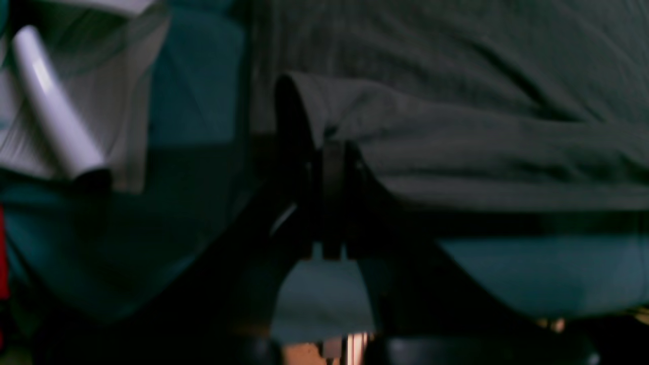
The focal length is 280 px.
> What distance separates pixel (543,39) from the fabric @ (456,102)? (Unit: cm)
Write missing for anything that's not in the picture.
about 8.2 cm
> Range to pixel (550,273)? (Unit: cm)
about 17.9 cm
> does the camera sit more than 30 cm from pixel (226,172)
no
